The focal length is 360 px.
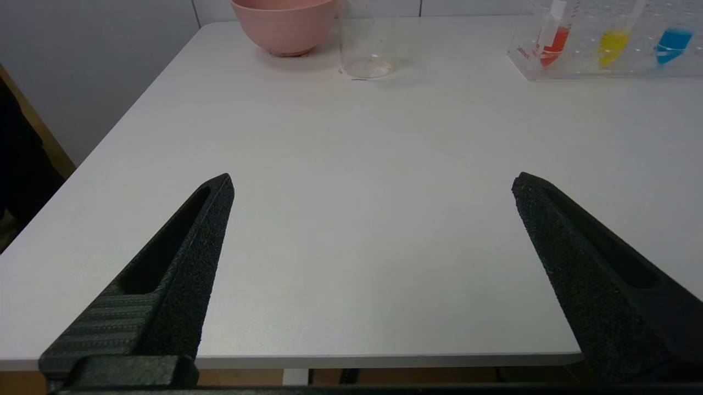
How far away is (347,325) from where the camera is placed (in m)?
0.22

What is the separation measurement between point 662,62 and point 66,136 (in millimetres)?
1131

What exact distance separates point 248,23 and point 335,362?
0.44 m

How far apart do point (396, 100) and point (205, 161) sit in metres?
0.22

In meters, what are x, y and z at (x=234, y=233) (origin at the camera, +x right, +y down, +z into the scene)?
(-0.089, 0.030, 0.280)

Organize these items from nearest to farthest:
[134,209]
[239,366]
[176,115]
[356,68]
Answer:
1. [239,366]
2. [134,209]
3. [176,115]
4. [356,68]

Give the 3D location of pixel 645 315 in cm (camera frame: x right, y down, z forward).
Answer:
(5.7, 2.3, 6.7)

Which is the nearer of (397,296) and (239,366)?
(239,366)

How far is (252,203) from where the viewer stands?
0.996 ft

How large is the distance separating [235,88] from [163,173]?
164 millimetres

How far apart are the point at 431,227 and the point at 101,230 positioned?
0.877 ft

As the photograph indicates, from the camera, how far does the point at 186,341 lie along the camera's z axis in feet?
0.27

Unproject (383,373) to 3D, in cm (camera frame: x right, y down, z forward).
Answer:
(2.2, 10.9, 21.5)

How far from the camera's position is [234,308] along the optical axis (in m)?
0.23

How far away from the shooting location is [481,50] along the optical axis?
1.636 ft

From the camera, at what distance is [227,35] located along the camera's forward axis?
574mm

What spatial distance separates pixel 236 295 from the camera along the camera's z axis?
241mm

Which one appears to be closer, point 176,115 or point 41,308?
point 41,308

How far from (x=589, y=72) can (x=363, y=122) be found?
301 mm

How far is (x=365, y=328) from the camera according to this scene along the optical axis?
0.22 meters

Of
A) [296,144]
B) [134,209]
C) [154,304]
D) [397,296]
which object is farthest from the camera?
[296,144]

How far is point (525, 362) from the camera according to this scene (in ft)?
0.68

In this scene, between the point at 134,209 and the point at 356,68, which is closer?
the point at 134,209
